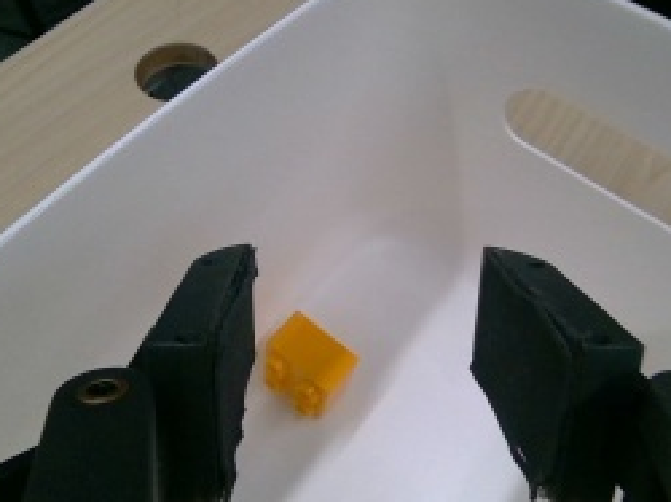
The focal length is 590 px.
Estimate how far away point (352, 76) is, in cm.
19.1
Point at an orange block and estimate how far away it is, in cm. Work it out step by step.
Pixel: (310, 363)
Endpoints: (269, 339), (338, 391)
Size in pixels = sqrt((338 - 269)**2 + (391 - 339)**2) = 86 px
Real size ~ 3.3 cm
Distance = focal length * real size / size in pixels = 590 * 3.3 / 86 = 22.6 cm
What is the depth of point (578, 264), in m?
0.236
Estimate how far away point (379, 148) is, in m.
0.234
